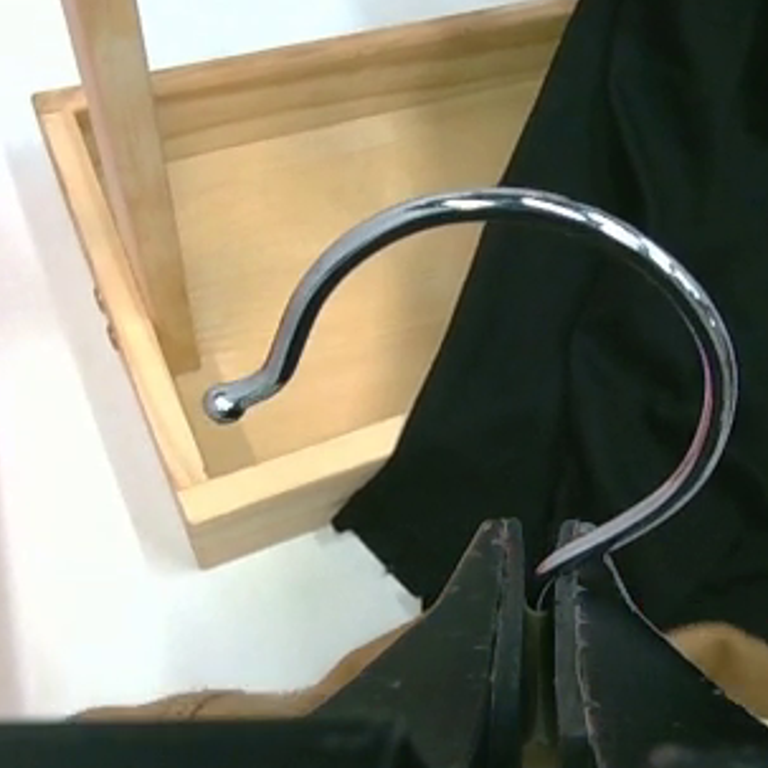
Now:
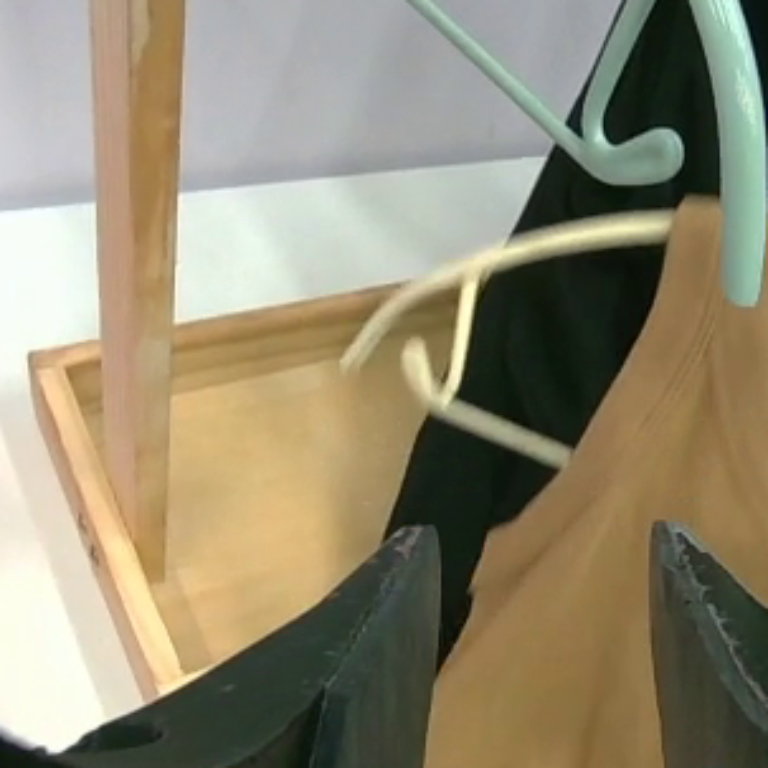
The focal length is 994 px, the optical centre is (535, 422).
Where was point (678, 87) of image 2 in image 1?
out of view
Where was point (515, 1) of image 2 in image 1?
out of view
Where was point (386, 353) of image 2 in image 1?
[464, 100]
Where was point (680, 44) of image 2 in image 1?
out of view
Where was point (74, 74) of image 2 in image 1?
out of view
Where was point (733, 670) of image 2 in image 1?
on the gripper
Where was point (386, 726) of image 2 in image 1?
on the gripper
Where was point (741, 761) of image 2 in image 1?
on the gripper
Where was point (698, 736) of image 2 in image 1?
on the gripper
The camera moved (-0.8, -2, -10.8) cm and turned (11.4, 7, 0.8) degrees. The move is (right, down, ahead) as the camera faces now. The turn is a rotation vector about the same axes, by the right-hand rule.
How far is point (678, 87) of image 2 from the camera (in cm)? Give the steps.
Match in image 1: out of view, so can't triangulate
Depth by eye ~ 51.0 cm
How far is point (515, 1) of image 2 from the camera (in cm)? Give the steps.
Match in image 1: out of view, so can't triangulate
Depth by eye ~ 79.4 cm
